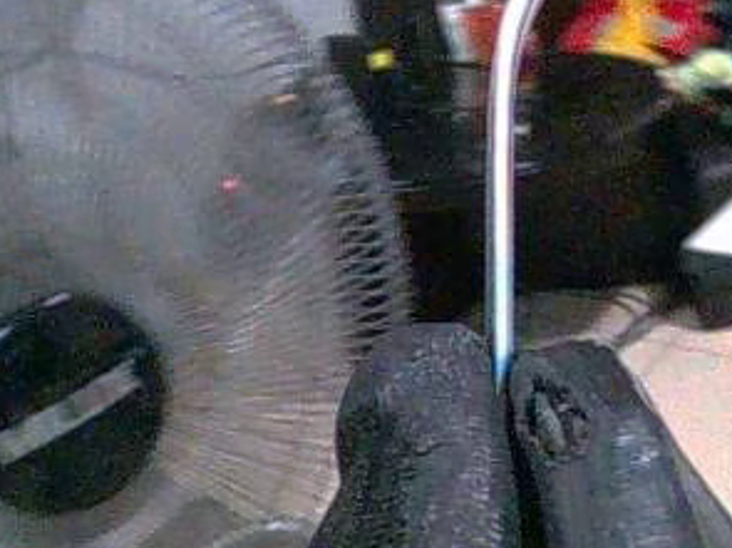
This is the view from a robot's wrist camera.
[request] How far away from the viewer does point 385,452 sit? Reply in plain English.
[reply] Around 0.07 m.
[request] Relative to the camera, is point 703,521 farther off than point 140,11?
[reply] no
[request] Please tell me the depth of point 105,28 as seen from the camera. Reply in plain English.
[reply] That's 0.40 m.
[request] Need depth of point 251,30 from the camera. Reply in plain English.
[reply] It's roughly 0.44 m from the lens.
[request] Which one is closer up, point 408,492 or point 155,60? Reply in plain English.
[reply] Point 408,492 is closer.
